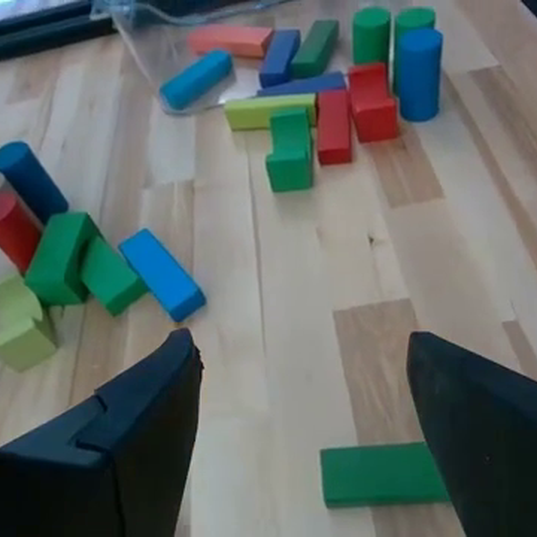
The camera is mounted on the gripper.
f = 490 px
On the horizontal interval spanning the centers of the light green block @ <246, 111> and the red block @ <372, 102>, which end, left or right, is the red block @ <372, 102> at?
right
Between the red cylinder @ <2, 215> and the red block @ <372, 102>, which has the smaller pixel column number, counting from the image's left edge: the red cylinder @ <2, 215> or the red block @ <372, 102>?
the red cylinder
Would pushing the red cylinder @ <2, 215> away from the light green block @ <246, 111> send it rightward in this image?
no
